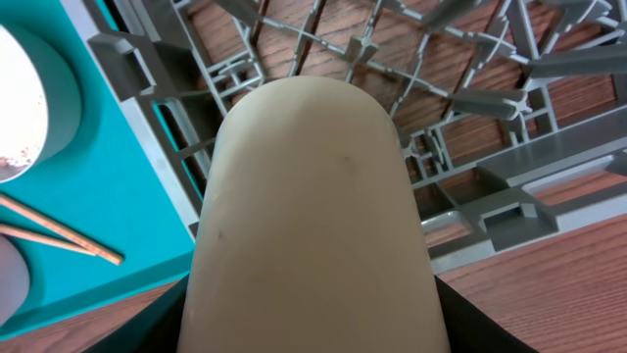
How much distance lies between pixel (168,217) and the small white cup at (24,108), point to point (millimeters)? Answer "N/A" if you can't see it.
Roughly 133 millimeters
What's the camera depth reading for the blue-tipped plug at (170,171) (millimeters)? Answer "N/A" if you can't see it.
N/A
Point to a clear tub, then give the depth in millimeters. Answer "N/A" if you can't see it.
N/A
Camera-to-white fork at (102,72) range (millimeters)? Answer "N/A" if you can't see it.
N/A
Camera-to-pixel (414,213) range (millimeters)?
Roughly 87 millimeters
